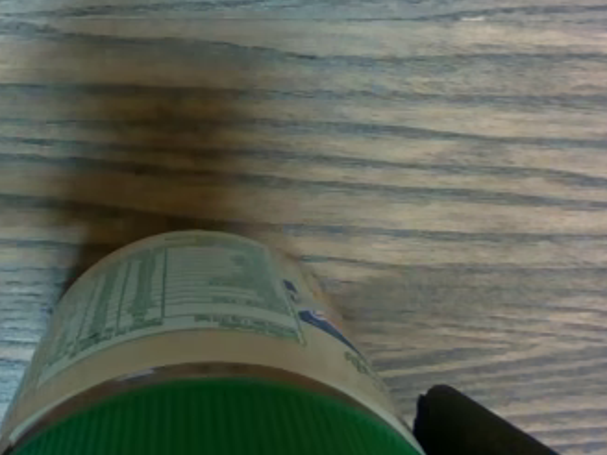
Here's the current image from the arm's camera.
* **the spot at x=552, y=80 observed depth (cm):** 13
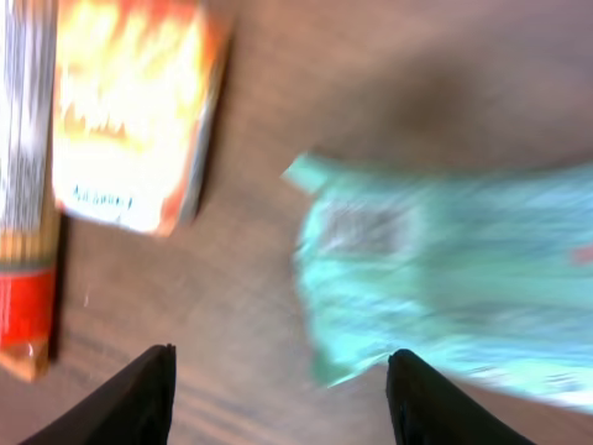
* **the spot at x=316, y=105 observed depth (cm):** 13
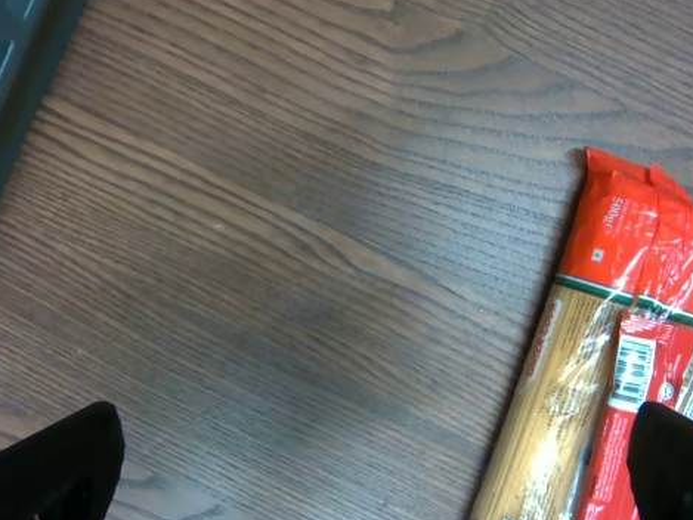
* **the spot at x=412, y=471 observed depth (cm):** 26
